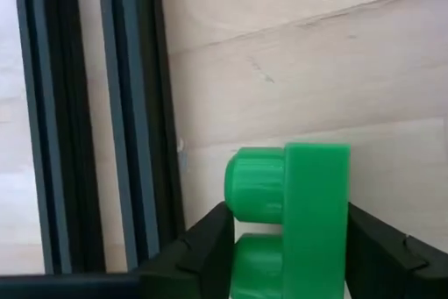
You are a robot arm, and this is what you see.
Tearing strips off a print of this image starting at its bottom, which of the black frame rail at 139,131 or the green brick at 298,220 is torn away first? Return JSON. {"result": "the green brick"}
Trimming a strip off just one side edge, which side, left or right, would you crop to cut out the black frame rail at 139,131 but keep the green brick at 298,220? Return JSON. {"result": "left"}
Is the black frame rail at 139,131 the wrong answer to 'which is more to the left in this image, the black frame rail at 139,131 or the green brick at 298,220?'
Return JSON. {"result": "no"}
